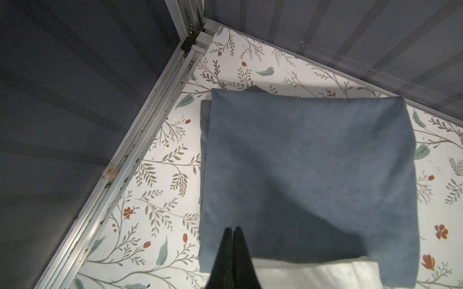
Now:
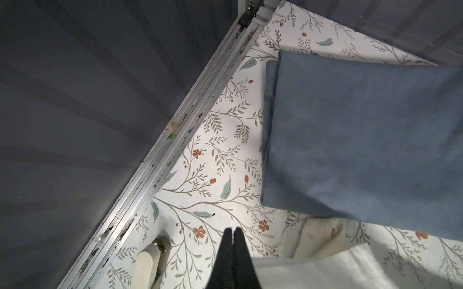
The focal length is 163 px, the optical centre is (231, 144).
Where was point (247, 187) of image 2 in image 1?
[186, 248]
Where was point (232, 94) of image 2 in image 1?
[167, 137]
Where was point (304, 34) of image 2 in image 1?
[244, 63]
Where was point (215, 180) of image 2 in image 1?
[149, 243]
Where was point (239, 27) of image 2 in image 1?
[182, 52]
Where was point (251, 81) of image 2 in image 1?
[188, 121]
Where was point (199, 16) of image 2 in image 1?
[119, 54]
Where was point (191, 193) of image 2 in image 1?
[122, 263]
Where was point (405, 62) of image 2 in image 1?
[347, 89]
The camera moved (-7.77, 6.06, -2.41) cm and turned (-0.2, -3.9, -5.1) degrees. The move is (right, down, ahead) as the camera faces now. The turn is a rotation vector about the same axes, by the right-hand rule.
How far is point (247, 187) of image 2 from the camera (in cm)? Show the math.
In image 1: (186, 248)
Lens distortion: small, but non-square pixels can throw off triangulation
Depth by eye ~ 23.8 cm
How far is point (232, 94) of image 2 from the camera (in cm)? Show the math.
In image 1: (167, 137)
Lens distortion: small
Without the rotation = (167, 137) rotated by (0.2, 3.9, 5.1) degrees = (180, 132)
Parallax in x = 180 - 232 = -52 px
Pixels from centre = 180 - 231 = -51 px
Depth = (focal length * move right - pixels from centre * move ahead) / parallax = (163 * (-7.77) - (-51) * (-2.41)) / (-52) = (-1266.51 - 122.91) / (-52) = -1389.42 / (-52) = 26.7 cm
